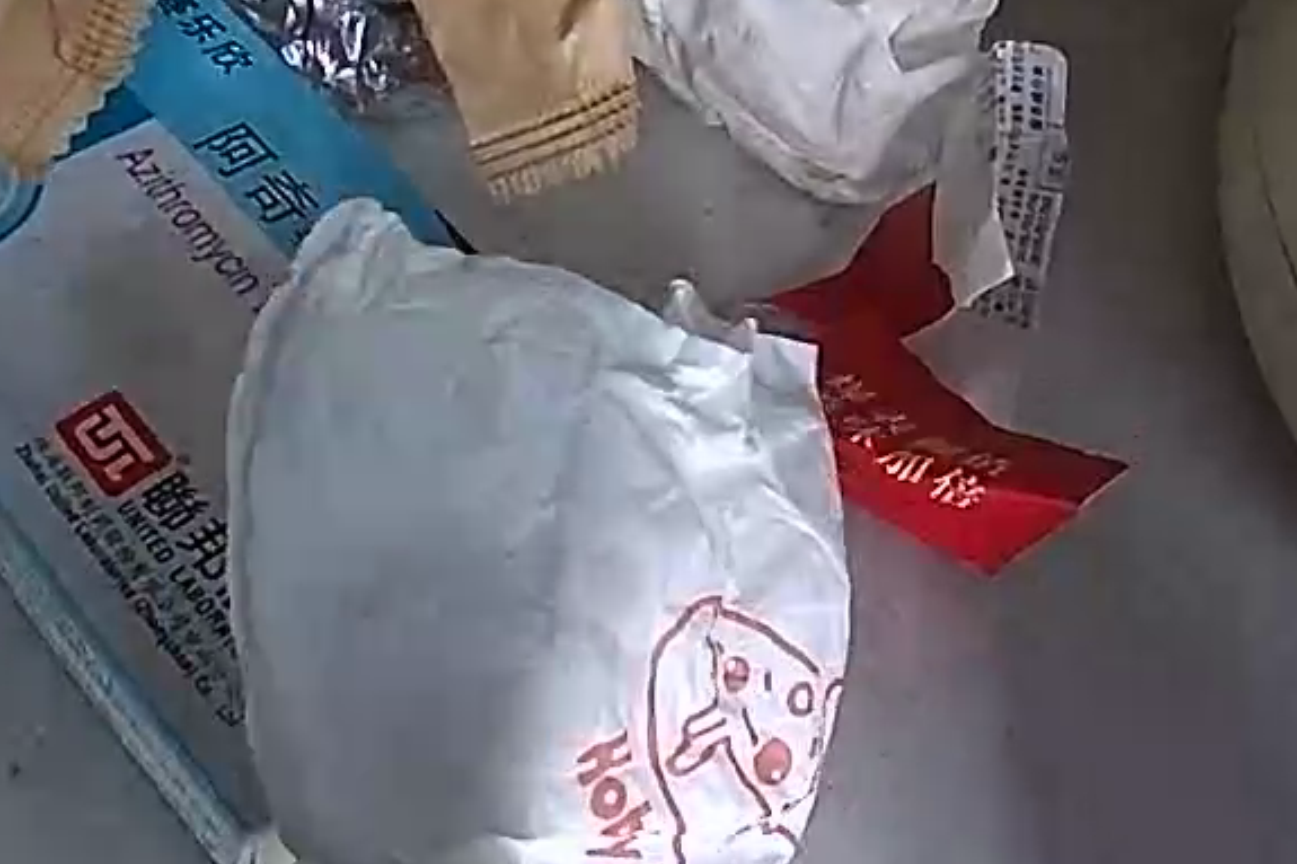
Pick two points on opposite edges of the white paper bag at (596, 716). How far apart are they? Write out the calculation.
True size ≈ 5.3 cm
Opposite edges: (255, 751), (841, 691)
Size in pixels = √((841 − 255)² + (751 − 691)²) = 589 px
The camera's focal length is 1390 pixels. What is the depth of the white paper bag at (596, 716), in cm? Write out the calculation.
Depth = focal length × true size ÷ size in pixels = 1390 × 5.3 ÷ 589 = 12.5 cm
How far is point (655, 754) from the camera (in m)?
0.115
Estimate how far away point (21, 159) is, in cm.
13.0
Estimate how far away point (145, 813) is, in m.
0.145
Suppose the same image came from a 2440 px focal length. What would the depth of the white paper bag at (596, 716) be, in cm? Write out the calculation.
Depth = focal length × true size ÷ size in pixels = 2440 × 5.3 ÷ 589 = 22.0 cm
